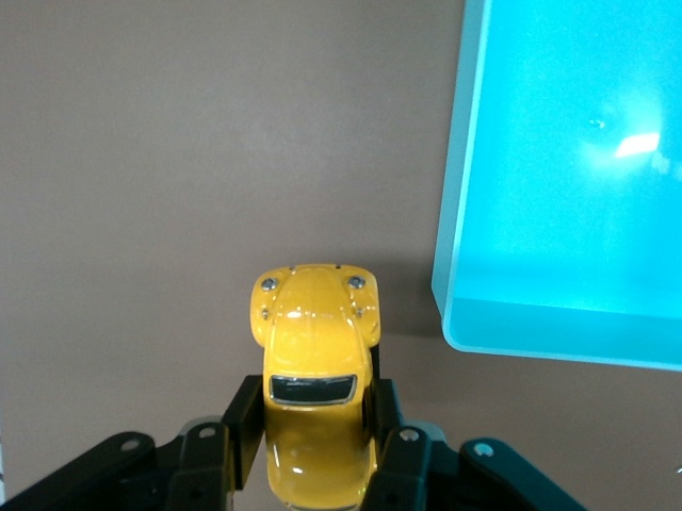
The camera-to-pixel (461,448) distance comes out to 11 centimeters.
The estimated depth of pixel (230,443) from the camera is 12 centimeters.
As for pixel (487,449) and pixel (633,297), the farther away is pixel (633,297).
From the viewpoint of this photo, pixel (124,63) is 33 centimeters away.
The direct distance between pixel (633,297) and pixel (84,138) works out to 47 centimeters.
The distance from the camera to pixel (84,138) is 34 centimeters.
